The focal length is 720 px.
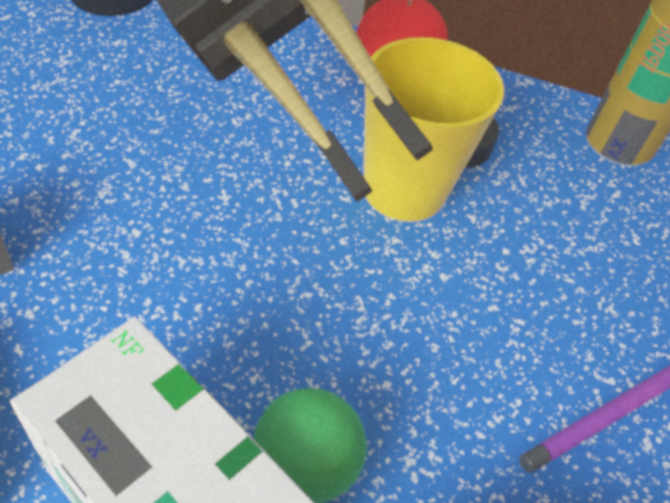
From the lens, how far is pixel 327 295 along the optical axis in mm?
453

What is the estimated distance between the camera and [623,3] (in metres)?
2.356

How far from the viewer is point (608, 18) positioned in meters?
2.294

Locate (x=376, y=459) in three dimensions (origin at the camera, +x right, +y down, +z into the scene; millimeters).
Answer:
(22, 112, 389)

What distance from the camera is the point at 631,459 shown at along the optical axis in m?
0.407

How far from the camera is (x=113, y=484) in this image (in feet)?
0.929

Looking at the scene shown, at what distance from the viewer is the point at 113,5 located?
0.599 m

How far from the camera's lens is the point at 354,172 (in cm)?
33.7

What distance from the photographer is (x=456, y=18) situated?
221.2cm

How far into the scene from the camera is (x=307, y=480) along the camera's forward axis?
1.092 ft
